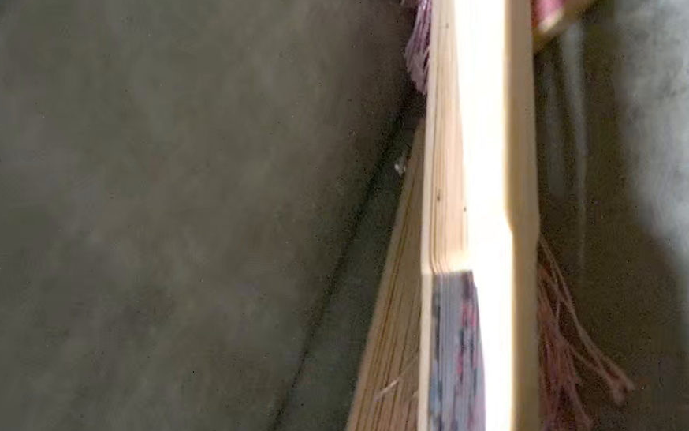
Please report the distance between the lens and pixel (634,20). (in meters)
Approx. 0.10 meters

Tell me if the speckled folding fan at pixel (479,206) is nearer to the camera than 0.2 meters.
Yes

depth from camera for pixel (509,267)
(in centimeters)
Approx. 8 centimeters

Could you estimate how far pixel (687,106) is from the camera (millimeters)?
Approx. 81 millimeters

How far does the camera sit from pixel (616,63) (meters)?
Approx. 0.10 meters

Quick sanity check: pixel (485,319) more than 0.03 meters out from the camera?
Yes

